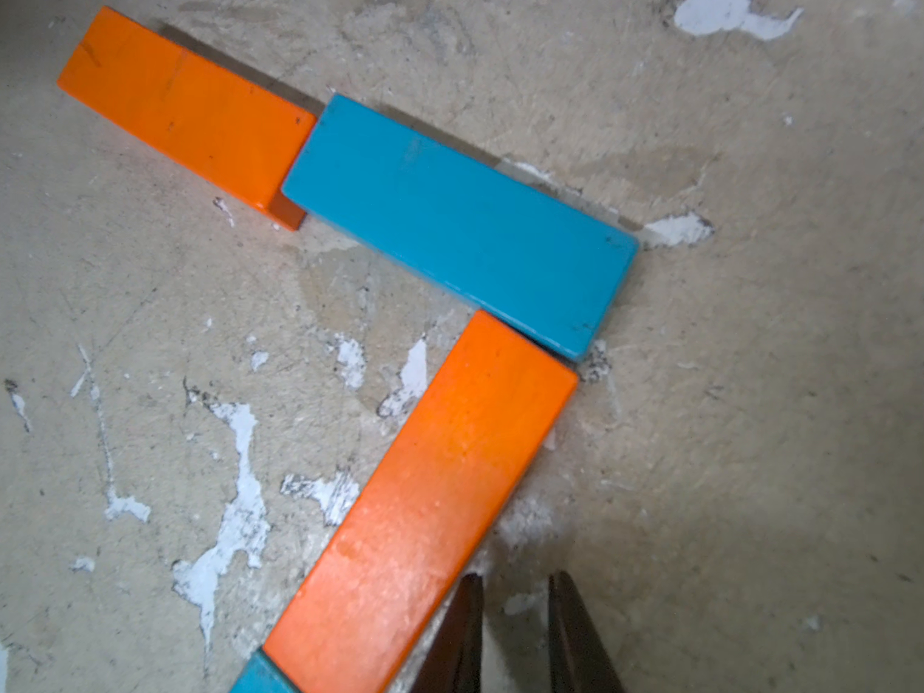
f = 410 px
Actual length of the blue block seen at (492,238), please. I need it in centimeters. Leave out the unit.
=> 8.8
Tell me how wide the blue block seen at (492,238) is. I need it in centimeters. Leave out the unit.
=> 2.9
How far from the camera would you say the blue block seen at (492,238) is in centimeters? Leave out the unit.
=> 9.7
